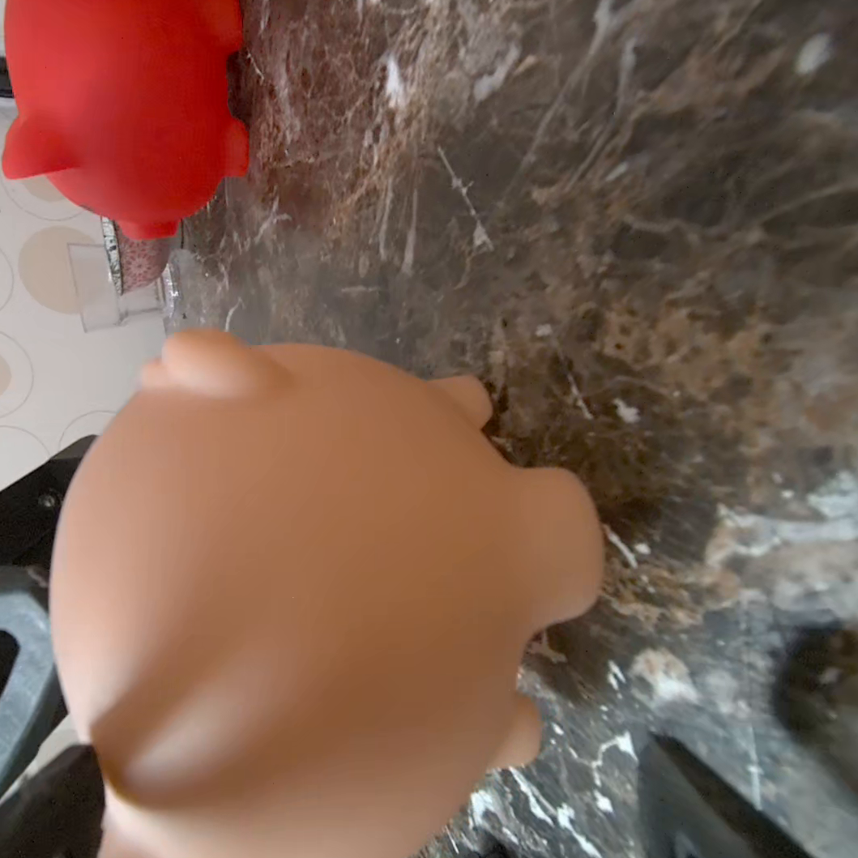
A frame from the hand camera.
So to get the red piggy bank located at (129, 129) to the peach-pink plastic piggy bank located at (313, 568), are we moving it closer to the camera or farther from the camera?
closer
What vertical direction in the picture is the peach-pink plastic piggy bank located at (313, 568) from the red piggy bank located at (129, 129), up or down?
down
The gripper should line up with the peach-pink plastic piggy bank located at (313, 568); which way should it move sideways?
left
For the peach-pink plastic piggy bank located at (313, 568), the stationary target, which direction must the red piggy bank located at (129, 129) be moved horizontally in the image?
right
